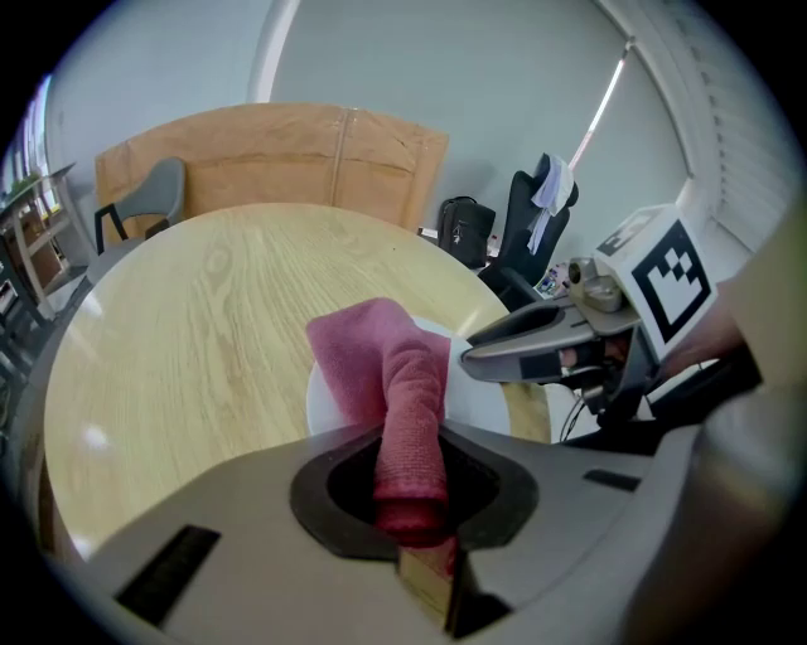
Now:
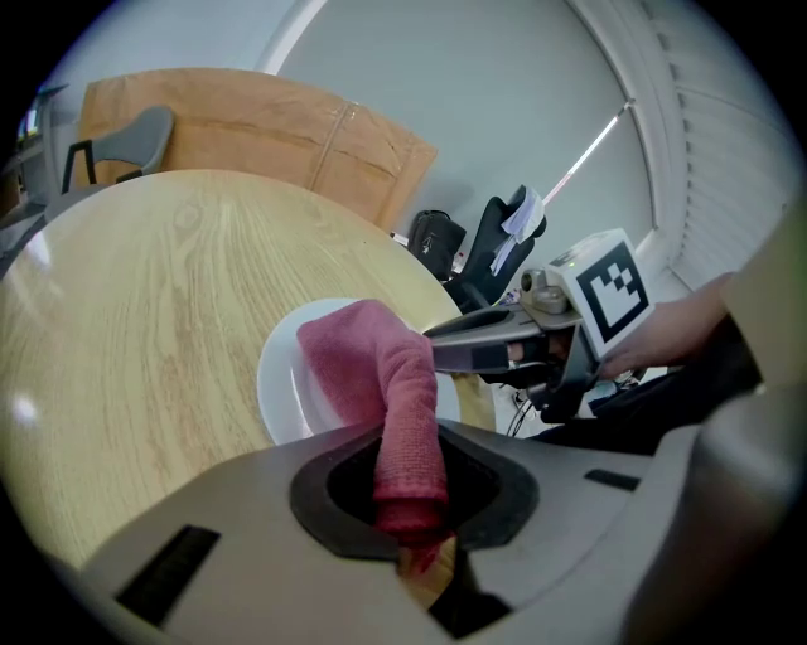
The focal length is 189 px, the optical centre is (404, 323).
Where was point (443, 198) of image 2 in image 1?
[465, 182]
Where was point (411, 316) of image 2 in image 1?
[450, 320]
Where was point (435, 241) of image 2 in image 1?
[465, 228]
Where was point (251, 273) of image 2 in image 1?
[288, 307]
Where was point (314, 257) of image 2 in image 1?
[346, 277]
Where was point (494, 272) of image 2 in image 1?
[533, 251]
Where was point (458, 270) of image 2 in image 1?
[494, 254]
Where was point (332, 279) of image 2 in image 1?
[367, 296]
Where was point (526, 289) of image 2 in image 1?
[575, 280]
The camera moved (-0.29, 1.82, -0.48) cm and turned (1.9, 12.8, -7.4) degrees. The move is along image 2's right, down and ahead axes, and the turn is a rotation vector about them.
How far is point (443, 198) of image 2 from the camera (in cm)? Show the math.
Same point in image 1: (465, 182)
Lens distortion: too large to triangulate
Estimated depth ≈ 106.9 cm
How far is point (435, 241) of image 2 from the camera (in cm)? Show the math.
Same point in image 1: (465, 228)
Lens distortion: too large to triangulate
Estimated depth ≈ 113.2 cm
